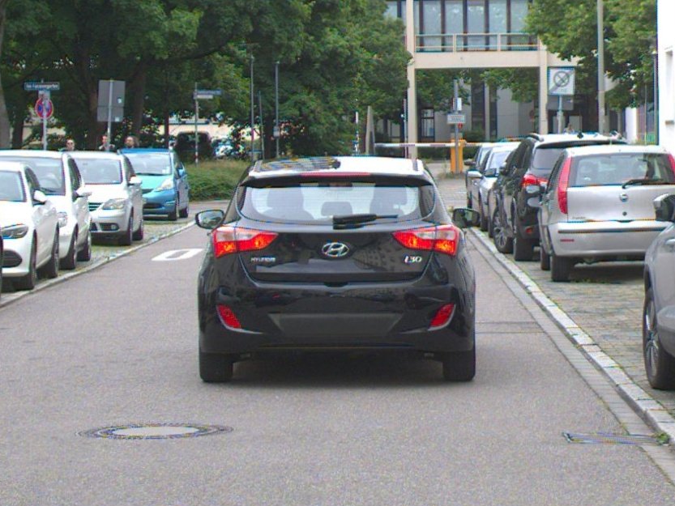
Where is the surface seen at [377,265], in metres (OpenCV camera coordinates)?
(0.24, 0.07, 16.86)

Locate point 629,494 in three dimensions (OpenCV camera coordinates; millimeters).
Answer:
(1284, 1055, 12226)

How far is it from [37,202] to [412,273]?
15.7m

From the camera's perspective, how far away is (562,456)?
13.7 m

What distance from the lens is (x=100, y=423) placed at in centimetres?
1552

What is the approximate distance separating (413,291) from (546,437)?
244 centimetres

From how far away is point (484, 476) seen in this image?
12930 millimetres

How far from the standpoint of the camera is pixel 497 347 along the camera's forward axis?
803 inches

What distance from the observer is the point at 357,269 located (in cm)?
1688

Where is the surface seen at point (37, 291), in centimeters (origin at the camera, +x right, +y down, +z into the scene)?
(-329, 43, 3059)

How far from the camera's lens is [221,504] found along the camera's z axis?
1190cm

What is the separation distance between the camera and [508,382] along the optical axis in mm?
17846

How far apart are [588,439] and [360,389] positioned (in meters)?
3.13

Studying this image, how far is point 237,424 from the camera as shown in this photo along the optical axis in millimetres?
15251

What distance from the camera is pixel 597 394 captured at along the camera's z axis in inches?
668
